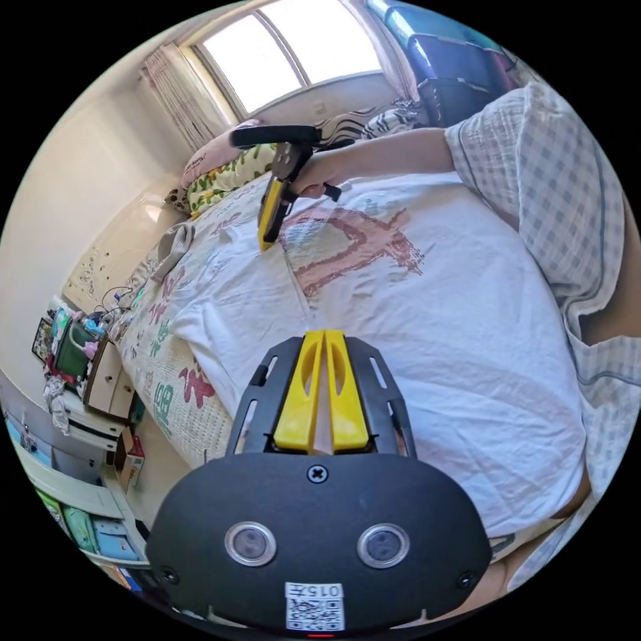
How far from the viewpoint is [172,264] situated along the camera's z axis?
1.892 ft

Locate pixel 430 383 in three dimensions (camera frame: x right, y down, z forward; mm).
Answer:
(79, 42, 120)

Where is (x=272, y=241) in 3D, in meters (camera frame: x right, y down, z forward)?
(-0.088, -0.146, 0.300)

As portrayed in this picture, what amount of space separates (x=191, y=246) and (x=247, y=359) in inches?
28.96

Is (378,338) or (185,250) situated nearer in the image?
(378,338)

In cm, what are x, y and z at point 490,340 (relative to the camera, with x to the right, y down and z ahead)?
(13.6, 1.2, 11.5)

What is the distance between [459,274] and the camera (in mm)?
156

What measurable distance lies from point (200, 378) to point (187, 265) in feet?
1.545

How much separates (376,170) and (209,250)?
1.623ft

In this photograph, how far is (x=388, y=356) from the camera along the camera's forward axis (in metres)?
0.145

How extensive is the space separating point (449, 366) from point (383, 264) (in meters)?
0.131

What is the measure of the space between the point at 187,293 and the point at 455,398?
1.689 feet

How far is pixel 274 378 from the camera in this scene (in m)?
0.085

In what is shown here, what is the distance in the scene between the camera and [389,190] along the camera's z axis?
299mm

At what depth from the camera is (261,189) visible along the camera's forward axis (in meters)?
0.643

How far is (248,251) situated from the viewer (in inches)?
13.66

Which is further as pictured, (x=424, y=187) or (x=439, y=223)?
(x=424, y=187)

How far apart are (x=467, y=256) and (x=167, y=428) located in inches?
19.06

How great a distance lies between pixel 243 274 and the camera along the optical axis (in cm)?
30.7

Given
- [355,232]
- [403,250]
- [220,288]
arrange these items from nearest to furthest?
[403,250], [355,232], [220,288]

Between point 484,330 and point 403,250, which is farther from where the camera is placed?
point 403,250

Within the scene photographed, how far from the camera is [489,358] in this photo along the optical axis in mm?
109

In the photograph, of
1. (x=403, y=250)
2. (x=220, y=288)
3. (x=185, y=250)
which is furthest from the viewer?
(x=185, y=250)
